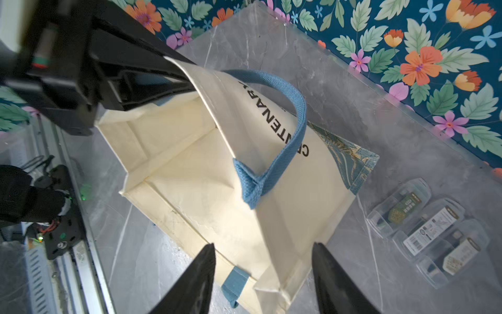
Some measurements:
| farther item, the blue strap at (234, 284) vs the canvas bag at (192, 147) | canvas bag |
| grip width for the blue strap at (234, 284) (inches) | 1.2 |
